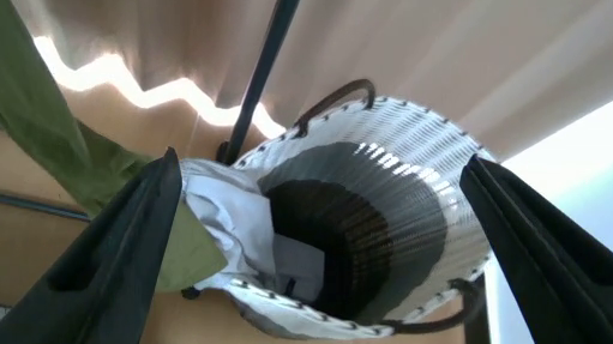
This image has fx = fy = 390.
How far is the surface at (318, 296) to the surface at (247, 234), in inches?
19.8 in.
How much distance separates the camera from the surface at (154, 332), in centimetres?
76.8 cm.
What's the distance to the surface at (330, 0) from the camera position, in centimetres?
68.0 cm.
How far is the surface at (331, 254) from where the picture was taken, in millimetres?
964 mm.
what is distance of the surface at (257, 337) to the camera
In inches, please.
32.8 in.
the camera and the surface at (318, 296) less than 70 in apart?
Yes.
